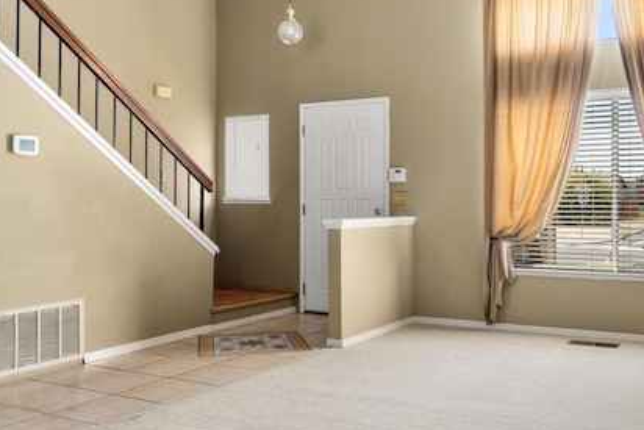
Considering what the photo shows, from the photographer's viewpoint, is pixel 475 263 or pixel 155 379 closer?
pixel 155 379

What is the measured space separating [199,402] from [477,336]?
9.00 feet

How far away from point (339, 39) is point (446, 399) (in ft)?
13.4

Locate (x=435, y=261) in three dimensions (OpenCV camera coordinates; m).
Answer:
(1.04, 0.43, 6.54)

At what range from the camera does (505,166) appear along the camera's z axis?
6.08m

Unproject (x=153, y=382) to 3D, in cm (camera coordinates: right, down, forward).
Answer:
(-105, 104, 455)

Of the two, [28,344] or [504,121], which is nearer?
[28,344]

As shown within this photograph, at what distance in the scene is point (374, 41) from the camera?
6.81 m

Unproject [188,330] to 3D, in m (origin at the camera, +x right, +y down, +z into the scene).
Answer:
(-1.11, 0.97, 6.08)

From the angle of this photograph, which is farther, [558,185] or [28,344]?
[558,185]

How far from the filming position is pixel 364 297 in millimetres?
5875

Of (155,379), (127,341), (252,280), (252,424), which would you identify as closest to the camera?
(252,424)

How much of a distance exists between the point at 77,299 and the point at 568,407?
3278 millimetres

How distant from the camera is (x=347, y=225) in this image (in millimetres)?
5614

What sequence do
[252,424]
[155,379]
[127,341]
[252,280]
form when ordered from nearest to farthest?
[252,424]
[155,379]
[127,341]
[252,280]

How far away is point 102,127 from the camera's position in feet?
22.0

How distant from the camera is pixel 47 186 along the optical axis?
15.8ft

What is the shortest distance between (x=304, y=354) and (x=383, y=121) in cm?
252

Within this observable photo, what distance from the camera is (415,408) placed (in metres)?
3.87

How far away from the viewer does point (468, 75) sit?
632 centimetres

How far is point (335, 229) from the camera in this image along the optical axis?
555 cm

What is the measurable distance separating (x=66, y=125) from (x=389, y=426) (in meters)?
2.97

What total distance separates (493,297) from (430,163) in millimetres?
1335
